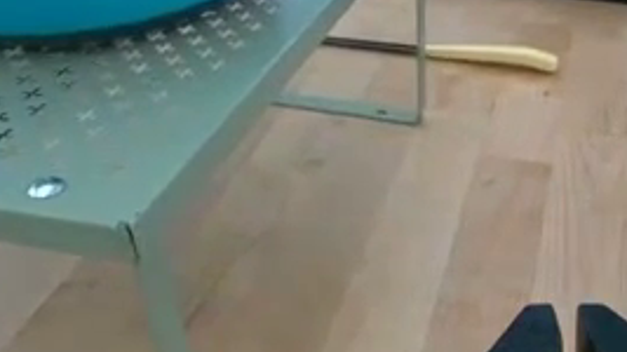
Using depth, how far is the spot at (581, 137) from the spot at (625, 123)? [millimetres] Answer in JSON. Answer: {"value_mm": 40}
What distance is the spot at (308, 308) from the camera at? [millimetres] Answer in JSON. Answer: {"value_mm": 388}
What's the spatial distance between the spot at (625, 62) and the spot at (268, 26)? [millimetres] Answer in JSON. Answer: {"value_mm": 389}
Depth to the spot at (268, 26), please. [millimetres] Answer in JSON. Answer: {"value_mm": 296}
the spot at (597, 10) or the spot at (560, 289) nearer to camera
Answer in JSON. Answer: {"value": "spot at (560, 289)"}
